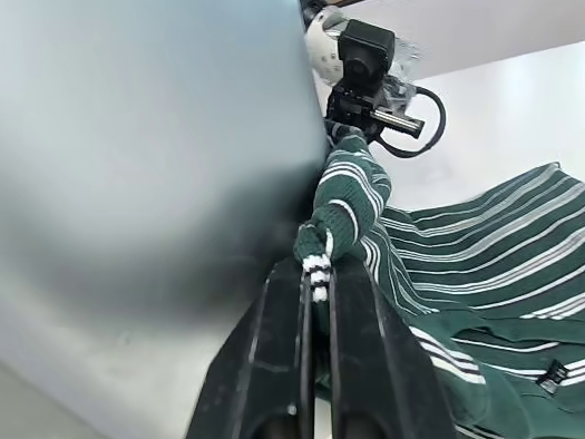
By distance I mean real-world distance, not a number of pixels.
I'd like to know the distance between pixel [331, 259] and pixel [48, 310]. 70 mm
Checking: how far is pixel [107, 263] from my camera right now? 92 mm
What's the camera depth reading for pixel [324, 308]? 74 mm
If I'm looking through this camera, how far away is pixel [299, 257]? 87 mm
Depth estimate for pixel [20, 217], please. 80 mm
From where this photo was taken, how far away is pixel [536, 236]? 266 mm
